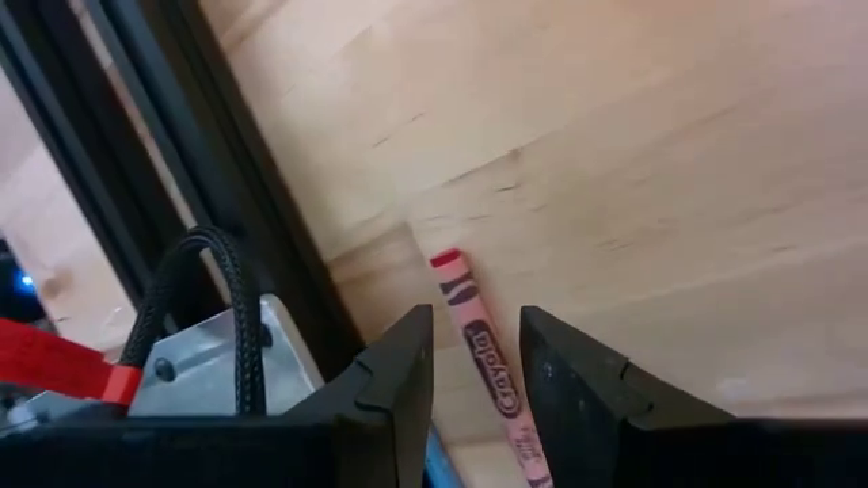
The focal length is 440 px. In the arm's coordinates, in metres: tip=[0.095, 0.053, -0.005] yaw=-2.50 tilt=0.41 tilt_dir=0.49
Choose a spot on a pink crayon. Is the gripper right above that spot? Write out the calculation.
Pink crayon: pixel (471, 319)
Spot straight below the gripper: (490, 308)
Offset right in the image ~ -0.005 m
Offset up in the image ~ -0.004 m
Image right, in the arm's axes = (cos(yaw), sin(yaw)) = (cos(-2.50), sin(-2.50)) = (-0.801, -0.598)
Image up, in the arm's axes = (-sin(yaw), cos(yaw)) = (0.598, -0.801)
Move = offset right * image right + offset up * image up = -0.005 * (-0.801, -0.598) + (-0.004) * (0.598, -0.801) = (0.002, 0.006) m
Target = tip + move = (0.095, 0.053) + (0.002, 0.006) = (0.097, 0.059) m
Length of the move = sqrt(0.002**2 + 0.006**2) = 0.006 m
Lined up (within 0.02 m)? 0.006 < 0.02, so yes
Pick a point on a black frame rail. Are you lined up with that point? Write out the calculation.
Black frame rail: pixel (56, 73)
Spot straight below the gripper: (490, 308)
Offset right in the image ~ -0.144 m
Offset up in the image ~ 0.065 m
Image right, in the arm's axes = (cos(yaw), sin(yaw)) = (cos(-2.50), sin(-2.50)) = (-0.801, -0.598)
Image up, in the arm's axes = (-sin(yaw), cos(yaw)) = (0.598, -0.801)
Move = offset right * image right + offset up * image up = -0.144 * (-0.801, -0.598) + 0.065 * (0.598, -0.801) = (0.154, 0.034) m
Target = tip + move = (0.095, 0.053) + (0.154, 0.034) = (0.249, 0.087) m
Length of the move = sqrt(0.154**2 + 0.034**2) = 0.158 m
Lined up (within 0.02 m)? 0.158 >= 0.02, so no
